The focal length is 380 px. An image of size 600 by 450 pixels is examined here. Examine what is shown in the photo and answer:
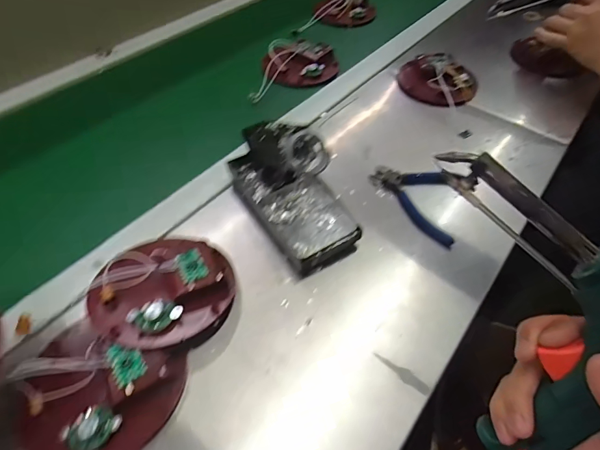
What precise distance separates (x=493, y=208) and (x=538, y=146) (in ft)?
1.185

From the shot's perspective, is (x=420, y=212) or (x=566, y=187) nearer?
(x=420, y=212)

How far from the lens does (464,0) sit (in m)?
0.840

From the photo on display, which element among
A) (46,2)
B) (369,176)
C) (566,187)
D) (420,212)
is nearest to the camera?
(420,212)

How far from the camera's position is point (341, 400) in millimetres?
616

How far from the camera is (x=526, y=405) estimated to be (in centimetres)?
21.6

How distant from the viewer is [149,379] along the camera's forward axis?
11.64 inches

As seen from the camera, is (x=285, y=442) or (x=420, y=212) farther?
(x=285, y=442)

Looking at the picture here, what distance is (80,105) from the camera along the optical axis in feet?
1.658

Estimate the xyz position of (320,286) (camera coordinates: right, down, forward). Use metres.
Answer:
(0.030, 0.085, 0.525)

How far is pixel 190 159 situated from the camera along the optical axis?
1.841ft

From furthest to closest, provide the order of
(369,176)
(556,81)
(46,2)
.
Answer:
1. (46,2)
2. (556,81)
3. (369,176)

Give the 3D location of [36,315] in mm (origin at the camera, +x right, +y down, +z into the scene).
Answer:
(-231, 80, 352)

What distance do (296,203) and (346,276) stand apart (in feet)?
0.480

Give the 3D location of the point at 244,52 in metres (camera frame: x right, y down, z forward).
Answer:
(-0.086, -0.273, 0.609)

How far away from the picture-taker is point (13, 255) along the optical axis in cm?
44.1

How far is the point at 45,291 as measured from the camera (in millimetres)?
368

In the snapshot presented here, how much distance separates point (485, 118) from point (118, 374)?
53.7 cm

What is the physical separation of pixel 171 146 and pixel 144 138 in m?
0.035

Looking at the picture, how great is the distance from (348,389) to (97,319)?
416mm

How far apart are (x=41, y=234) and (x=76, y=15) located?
775 mm

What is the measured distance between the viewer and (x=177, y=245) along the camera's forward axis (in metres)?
0.390

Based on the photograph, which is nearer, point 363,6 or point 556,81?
point 556,81
